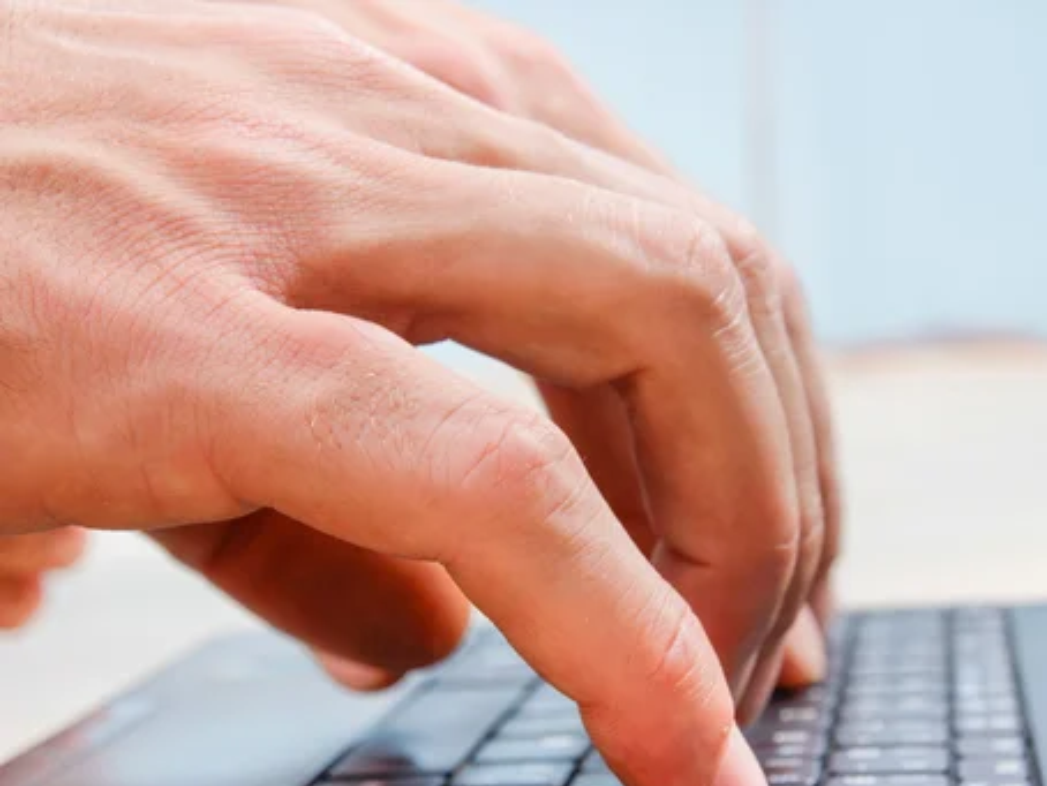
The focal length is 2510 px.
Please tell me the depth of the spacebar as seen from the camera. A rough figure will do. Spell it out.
three hundred seventeen millimetres
